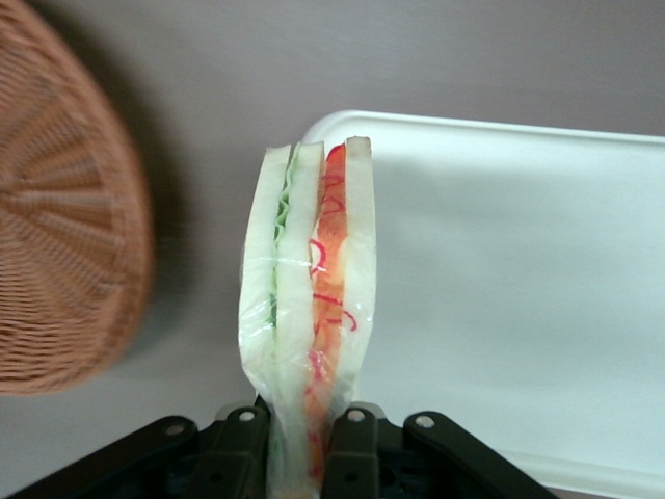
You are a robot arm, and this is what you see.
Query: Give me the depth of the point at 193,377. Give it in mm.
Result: About 338 mm.
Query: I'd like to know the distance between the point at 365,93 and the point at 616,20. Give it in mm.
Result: About 138 mm.
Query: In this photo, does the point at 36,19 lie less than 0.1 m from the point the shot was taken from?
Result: No.
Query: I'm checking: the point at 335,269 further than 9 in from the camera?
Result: No.
